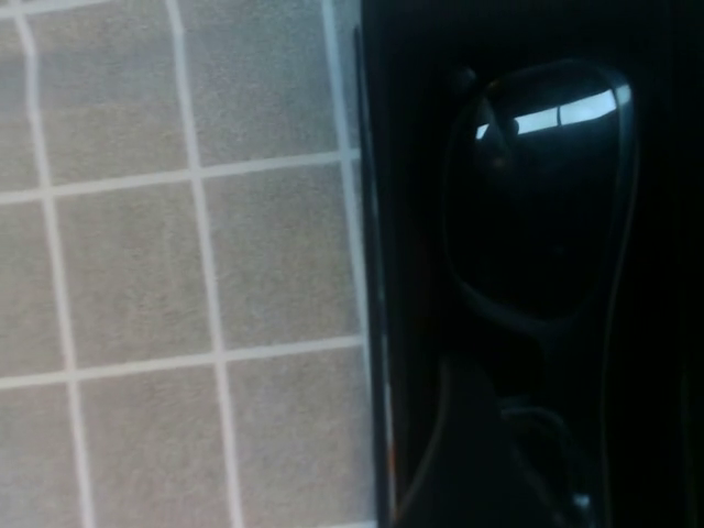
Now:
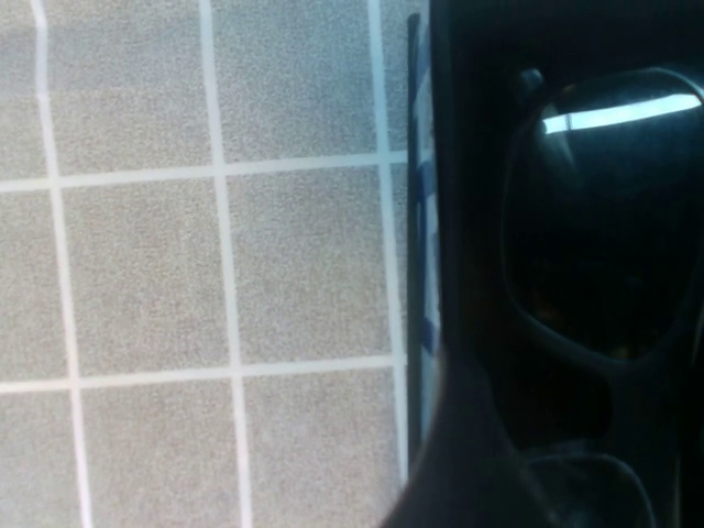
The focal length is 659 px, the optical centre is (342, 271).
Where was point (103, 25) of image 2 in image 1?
[87, 49]
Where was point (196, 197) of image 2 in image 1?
[176, 199]
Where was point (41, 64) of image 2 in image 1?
[31, 87]
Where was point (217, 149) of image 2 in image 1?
[193, 154]
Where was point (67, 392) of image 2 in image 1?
[65, 384]
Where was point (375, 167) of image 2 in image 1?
[338, 164]
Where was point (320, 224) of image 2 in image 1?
[290, 219]
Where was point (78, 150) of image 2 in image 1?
[68, 162]
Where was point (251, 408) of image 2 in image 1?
[234, 391]
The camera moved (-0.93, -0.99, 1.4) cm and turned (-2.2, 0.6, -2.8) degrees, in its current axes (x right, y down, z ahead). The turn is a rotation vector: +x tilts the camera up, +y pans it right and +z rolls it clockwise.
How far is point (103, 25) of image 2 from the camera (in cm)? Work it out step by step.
Same point in image 1: (87, 49)
Lens distortion: small
Corrected for the turn = (87, 49) rotated by (2.2, -0.6, 2.8) degrees = (87, 7)
Disparity in y = 7 − 25 = -18 px
Pixels from centre = 7 − 271 = -264 px
Depth = (focal length × move down − pixels from centre × move ahead) ÷ disparity = (659 × (-0.99) − (-264) × 1.4) ÷ (-18) = (-652.41 − (-369.6)) ÷ (-18) = -282.81 ÷ (-18) = 15.7 cm
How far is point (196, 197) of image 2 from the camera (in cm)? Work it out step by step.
Same point in image 1: (176, 199)
Lens distortion: small
Corrected for the turn = (176, 199) rotated by (2.2, -0.6, 2.8) degrees = (172, 165)
Disparity in y = 165 − 197 = -32 px
Pixels from centre = 165 − 271 = -106 px
Depth = (focal length × move down − pixels from centre × move ahead) ÷ disparity = (659 × (-0.99) − (-106) × 1.4) ÷ (-32) = (-652.41 − (-148.4)) ÷ (-32) = -504.01 ÷ (-32) = 15.8 cm
